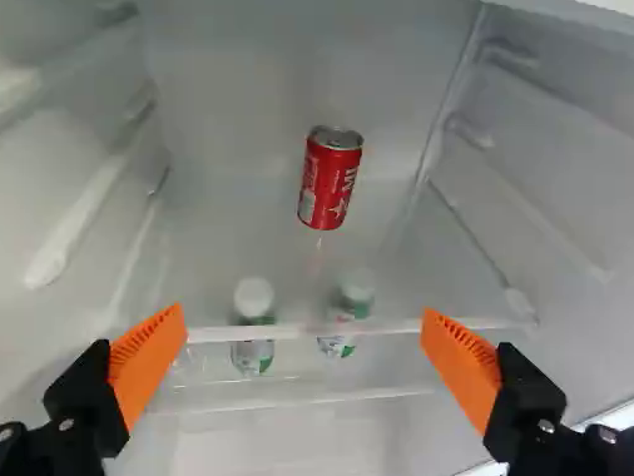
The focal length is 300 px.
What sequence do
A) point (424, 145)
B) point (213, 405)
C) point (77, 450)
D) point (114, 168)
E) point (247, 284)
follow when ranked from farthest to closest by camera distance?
1. point (424, 145)
2. point (213, 405)
3. point (247, 284)
4. point (114, 168)
5. point (77, 450)

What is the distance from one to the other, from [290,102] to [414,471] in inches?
23.85

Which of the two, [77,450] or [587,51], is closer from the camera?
[77,450]

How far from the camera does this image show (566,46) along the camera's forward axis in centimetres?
27.2

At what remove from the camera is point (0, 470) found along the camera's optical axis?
79 millimetres

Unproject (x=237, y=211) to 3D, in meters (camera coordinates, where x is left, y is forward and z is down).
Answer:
(0.122, 0.458, -0.041)

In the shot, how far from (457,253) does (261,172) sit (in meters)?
0.294

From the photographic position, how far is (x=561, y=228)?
27.4 cm

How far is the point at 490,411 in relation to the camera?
11.7cm

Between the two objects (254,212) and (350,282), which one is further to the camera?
(254,212)

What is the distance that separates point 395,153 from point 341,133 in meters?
0.167

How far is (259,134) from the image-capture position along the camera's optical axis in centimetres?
40.7

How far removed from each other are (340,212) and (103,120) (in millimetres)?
233

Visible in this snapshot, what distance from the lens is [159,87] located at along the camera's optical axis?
347 millimetres

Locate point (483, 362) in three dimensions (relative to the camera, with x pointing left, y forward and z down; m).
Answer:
(-0.073, 0.132, 0.055)

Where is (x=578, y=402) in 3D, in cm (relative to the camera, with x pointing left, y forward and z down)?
(-22.5, 25.4, 14.2)

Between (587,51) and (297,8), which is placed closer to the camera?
(587,51)

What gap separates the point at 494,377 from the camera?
0.403 feet

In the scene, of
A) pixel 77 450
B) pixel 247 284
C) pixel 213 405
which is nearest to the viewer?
pixel 77 450

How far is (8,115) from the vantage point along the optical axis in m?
0.138

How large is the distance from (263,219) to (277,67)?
0.696ft

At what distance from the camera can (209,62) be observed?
1.127 ft

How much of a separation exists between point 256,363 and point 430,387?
238 millimetres
